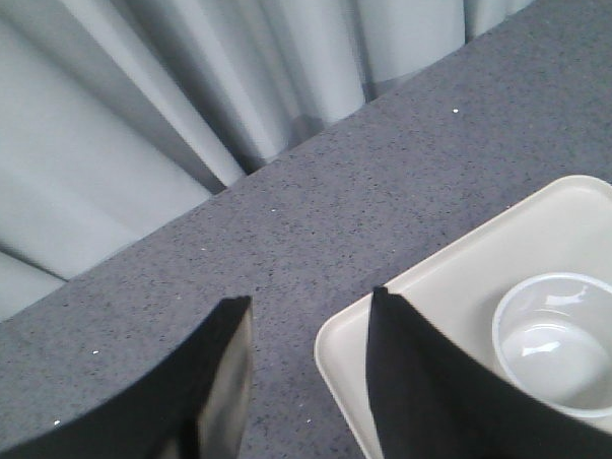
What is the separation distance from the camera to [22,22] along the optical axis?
0.36m

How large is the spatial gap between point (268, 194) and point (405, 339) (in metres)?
0.46

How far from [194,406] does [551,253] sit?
42.2 centimetres

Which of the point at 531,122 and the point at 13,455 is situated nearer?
the point at 13,455

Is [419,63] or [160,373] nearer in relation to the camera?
[160,373]

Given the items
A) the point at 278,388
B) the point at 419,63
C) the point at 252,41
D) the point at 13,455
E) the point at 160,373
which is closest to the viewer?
the point at 13,455

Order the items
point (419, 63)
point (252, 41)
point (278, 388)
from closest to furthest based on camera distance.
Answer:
point (278, 388) → point (252, 41) → point (419, 63)

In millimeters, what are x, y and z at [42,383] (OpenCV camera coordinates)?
(-266, 154, 511)

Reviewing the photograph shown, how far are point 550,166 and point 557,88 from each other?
0.10m

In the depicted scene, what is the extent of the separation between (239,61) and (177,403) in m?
0.44

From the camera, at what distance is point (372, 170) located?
0.52 m

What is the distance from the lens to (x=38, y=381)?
51.4 centimetres

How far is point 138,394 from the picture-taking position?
7.5 centimetres

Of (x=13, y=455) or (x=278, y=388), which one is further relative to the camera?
(x=278, y=388)

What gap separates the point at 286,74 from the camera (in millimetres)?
532

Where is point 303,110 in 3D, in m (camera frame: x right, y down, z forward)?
(-0.002, -0.140, 0.581)

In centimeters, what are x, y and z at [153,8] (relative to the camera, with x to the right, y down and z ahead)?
(-12.8, -18.6, 41.7)

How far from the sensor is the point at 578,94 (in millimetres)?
500

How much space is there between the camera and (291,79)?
1.770 ft

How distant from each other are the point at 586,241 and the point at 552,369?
0.385 feet

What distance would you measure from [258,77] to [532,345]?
351mm

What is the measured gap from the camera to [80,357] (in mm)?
513

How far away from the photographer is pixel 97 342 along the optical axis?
516mm
